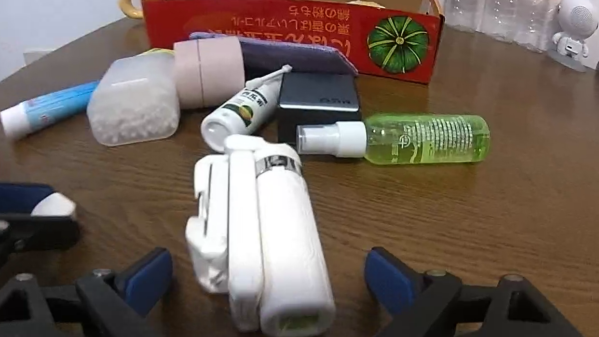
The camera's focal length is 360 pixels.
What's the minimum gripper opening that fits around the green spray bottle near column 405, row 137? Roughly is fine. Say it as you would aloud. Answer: three centimetres
